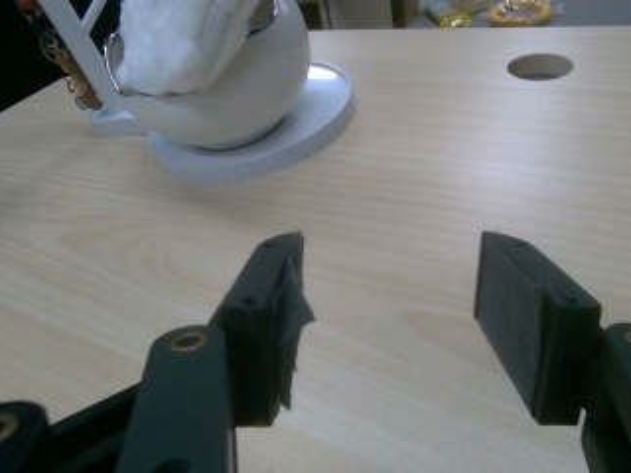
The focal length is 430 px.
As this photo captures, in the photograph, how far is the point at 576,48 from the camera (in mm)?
340

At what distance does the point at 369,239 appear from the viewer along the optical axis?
235 millimetres

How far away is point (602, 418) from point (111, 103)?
437mm

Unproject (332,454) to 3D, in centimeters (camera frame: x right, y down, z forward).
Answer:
(0.7, 8.1, 15.9)

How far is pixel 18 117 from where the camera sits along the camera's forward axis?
490 mm

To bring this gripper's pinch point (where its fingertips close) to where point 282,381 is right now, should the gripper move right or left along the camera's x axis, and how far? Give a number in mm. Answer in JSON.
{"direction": "left", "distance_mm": 24}

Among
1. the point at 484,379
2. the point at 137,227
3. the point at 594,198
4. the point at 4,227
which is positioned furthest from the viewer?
the point at 4,227

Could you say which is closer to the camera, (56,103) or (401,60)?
(401,60)

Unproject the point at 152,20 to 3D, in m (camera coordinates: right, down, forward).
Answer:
(-0.097, -0.130, 0.265)

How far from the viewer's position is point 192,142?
296 millimetres

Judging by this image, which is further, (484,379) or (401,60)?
(401,60)

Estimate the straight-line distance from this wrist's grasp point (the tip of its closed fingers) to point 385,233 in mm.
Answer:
126

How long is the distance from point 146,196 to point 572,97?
1.028 feet

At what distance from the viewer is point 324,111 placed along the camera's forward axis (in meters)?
0.32

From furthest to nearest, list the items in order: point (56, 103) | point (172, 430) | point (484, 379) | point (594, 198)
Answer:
point (56, 103) > point (594, 198) > point (484, 379) > point (172, 430)

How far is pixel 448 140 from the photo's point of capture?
0.28 meters

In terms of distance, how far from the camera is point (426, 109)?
32.0 centimetres

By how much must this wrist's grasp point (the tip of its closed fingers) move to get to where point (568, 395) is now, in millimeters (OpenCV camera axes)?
(26, 21, -40)

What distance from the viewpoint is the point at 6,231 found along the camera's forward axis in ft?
1.07

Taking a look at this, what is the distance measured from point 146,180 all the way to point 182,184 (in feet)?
0.11

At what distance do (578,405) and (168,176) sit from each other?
1.023 ft

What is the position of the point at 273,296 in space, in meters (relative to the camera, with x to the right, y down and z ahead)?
(-0.007, 0.011, 0.076)

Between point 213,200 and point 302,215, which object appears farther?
point 213,200

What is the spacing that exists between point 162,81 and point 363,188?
0.420ft

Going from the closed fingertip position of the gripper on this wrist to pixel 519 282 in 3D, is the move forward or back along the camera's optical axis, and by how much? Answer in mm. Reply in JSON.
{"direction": "back", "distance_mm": 33}

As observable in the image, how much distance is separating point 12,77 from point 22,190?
1.184 feet

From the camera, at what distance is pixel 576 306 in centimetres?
6.6
